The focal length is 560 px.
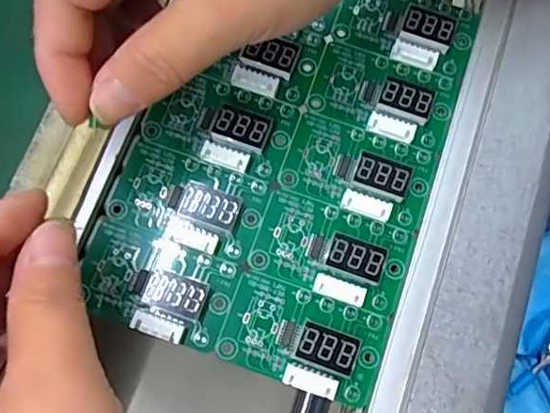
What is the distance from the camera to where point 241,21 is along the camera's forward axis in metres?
0.167

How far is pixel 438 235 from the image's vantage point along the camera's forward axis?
0.222 metres

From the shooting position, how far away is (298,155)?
9.43 inches

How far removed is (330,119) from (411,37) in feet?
0.173

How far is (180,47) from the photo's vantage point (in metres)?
0.172

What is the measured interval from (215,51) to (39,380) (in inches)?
4.13

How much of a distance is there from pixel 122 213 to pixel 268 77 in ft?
0.277

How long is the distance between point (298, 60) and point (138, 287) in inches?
4.72

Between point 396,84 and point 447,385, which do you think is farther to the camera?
point 396,84

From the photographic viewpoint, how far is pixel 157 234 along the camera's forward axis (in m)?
0.231

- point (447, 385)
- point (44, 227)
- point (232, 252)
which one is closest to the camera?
point (44, 227)

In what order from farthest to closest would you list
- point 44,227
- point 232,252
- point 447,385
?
point 232,252
point 447,385
point 44,227

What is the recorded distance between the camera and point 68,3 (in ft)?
0.543

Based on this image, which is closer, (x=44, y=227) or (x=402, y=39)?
(x=44, y=227)

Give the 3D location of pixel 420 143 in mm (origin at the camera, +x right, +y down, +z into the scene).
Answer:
(64, -28, 241)

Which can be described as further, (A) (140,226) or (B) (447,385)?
(A) (140,226)

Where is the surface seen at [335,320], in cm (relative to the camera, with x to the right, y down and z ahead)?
(2.4, 4.5, 22.3)

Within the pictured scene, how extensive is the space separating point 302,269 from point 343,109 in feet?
0.239

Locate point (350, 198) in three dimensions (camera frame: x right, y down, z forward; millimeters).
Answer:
(31, -3, 230)

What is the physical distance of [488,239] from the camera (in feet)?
0.721

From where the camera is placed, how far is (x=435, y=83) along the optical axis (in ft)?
0.810

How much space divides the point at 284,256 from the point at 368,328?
0.145 ft

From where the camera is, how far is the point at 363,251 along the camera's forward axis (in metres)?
0.223
